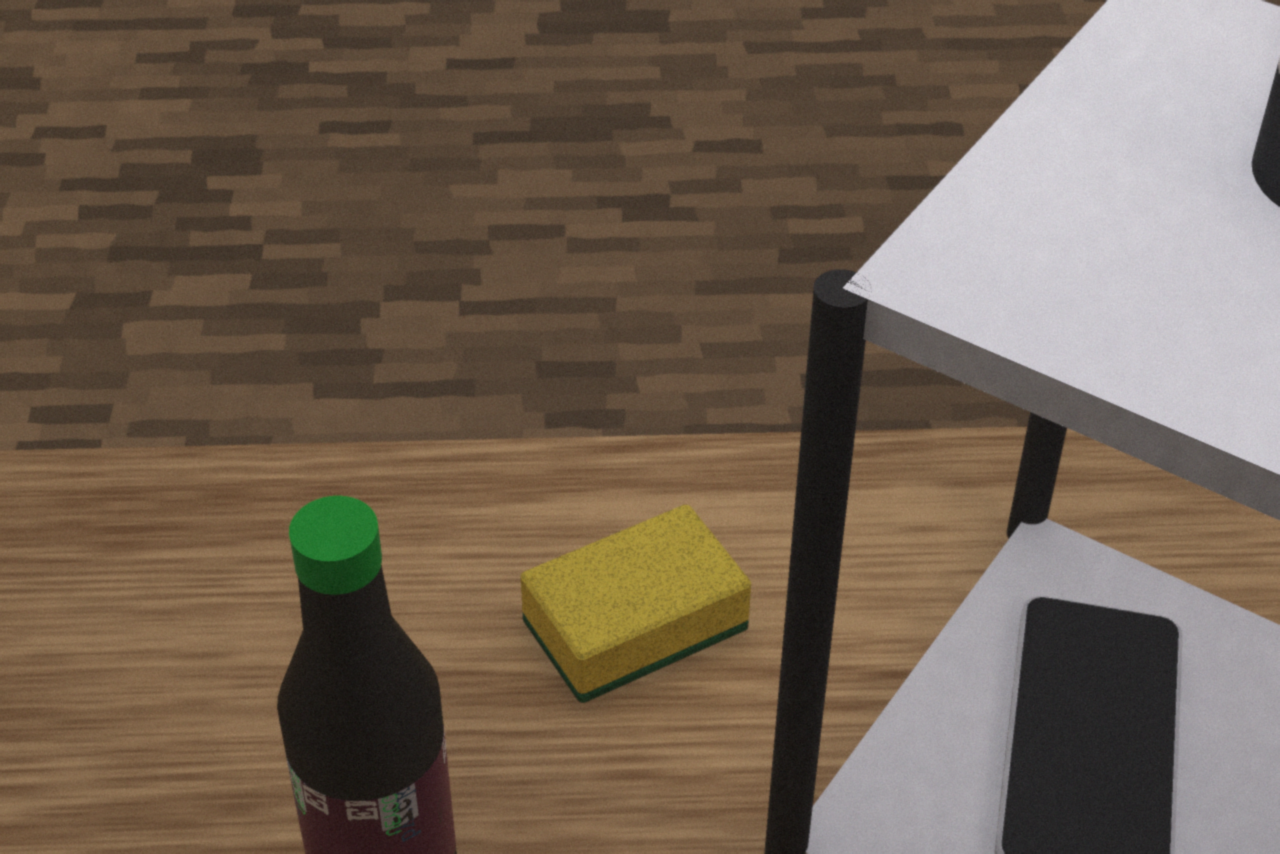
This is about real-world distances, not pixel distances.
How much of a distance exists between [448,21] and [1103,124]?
92.52 inches

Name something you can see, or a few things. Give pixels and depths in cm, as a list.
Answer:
- sponge (635,602): 92.0 cm

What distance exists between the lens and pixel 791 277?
8.378ft

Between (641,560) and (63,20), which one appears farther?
(63,20)

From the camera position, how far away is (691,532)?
951 millimetres

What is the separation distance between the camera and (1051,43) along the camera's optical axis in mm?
2923

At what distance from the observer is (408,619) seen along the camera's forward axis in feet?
3.138

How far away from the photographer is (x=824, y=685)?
2.520 ft

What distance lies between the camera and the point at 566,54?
9.502 feet

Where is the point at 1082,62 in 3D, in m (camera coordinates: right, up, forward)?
(0.157, 0.130, 0.722)

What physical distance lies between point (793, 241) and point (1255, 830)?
5.892 ft

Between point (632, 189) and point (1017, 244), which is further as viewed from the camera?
point (632, 189)

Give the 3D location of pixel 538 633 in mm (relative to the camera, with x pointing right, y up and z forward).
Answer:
(-47, -95, 939)

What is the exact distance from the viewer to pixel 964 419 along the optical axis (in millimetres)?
2375

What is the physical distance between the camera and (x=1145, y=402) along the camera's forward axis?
23.59 inches

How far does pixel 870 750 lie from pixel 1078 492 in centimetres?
20.9

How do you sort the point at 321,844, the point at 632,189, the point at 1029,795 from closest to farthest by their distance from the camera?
the point at 321,844 → the point at 1029,795 → the point at 632,189

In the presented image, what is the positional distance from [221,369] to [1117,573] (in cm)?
164.6
